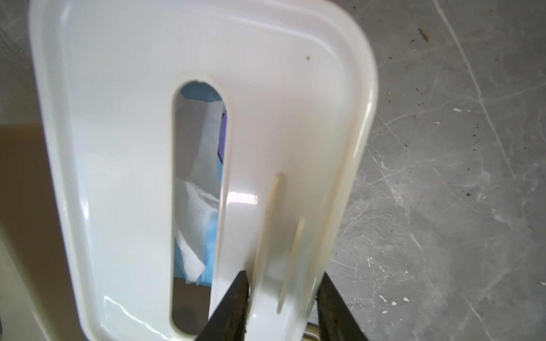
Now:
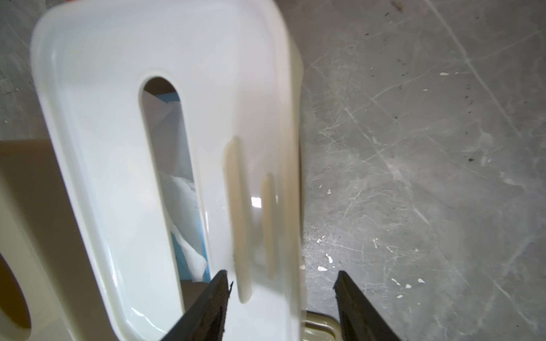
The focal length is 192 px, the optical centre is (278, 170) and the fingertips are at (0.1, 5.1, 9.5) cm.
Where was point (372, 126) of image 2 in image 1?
[382, 151]
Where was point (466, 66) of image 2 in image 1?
[479, 106]
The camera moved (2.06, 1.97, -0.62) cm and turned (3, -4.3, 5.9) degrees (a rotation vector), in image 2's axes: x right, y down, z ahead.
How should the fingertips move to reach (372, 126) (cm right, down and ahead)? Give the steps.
Same point in image 1: (382, 151)
Lens distortion: small
With the camera's turn undone = (382, 151) rotated by (-3, 4.3, -5.9) degrees = (399, 149)
Parallax in x = 399 − 372 = 27 px
Pixels from centre = 399 − 278 = 121 px
Depth = (focal length × move right − pixels from centre × move ahead) ÷ parallax = (192 × 2.06 − 121 × (-0.62)) ÷ 27 = (395.52 − (-75.02)) ÷ 27 = 470.54 ÷ 27 = 17.4 cm
Right of the camera ≈ 8.5 cm
Down from the camera ≈ -3.7 cm
From the fingertips = (right, down, depth) − fingertips = (8.5, -3.7, 17.4) − (0.1, 5.1, 9.5) = (8.4, -8.8, 7.9) cm
Between the fingers? no
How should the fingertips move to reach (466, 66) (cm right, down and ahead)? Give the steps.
Same point in image 1: (479, 106)
Lens distortion: small
With the camera's turn undone = (479, 106) rotated by (-3, 4.3, -5.9) degrees = (499, 90)
Parallax in x = 499 − 466 = 33 px
Pixels from centre = 499 − 278 = 221 px
Depth = (focal length × move right − pixels from centre × move ahead) ÷ parallax = (192 × 2.06 − 221 × (-0.62)) ÷ 33 = (395.52 − (-137.02)) ÷ 33 = 532.54 ÷ 33 = 16.1 cm
Right of the camera ≈ 15.8 cm
Down from the camera ≈ -8.1 cm
From the fingertips = (right, down, depth) − fingertips = (15.8, -8.1, 16.1) − (0.1, 5.1, 9.5) = (15.7, -13.2, 6.6) cm
Between the fingers? no
